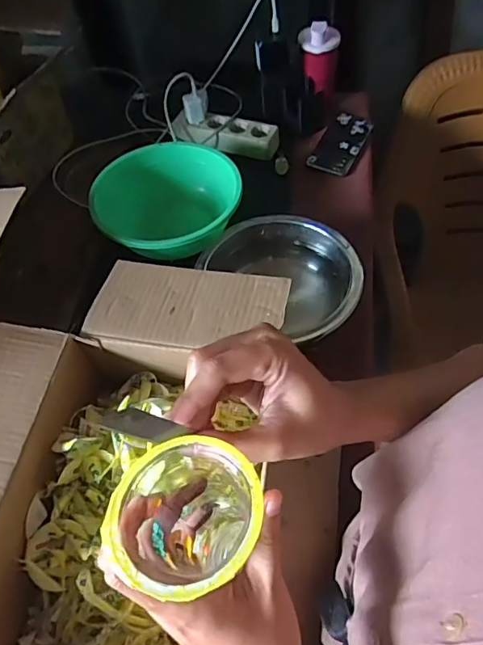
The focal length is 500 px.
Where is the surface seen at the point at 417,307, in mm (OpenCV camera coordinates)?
(459, -37, 1272)

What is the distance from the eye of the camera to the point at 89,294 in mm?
799

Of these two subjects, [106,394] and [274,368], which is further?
[106,394]

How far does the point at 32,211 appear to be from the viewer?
0.83 m

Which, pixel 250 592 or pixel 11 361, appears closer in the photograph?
pixel 250 592

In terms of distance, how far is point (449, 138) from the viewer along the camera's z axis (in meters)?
1.16

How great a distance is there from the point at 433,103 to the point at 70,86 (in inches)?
30.98

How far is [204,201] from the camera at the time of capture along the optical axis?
85.1 centimetres

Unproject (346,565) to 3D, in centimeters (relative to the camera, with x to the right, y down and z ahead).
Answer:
(8.7, 20.1, 39.6)

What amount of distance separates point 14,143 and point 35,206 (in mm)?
117

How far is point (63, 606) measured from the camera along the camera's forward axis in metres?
0.49

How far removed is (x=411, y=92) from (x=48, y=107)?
74.5 centimetres

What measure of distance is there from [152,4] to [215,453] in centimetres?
146.1

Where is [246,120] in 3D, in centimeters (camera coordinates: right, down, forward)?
(1.2, -36.8, 93.5)

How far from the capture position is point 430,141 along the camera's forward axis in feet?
3.79

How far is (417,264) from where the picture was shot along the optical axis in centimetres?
125.8

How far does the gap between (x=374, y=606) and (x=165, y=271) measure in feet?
1.45

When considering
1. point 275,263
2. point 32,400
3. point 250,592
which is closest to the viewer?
point 250,592

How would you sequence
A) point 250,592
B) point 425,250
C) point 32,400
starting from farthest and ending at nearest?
point 425,250
point 32,400
point 250,592

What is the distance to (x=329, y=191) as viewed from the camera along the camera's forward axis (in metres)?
0.93

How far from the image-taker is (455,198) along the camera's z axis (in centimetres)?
120.7

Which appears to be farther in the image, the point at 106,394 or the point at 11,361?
the point at 106,394

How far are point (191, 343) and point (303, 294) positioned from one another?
0.23 m
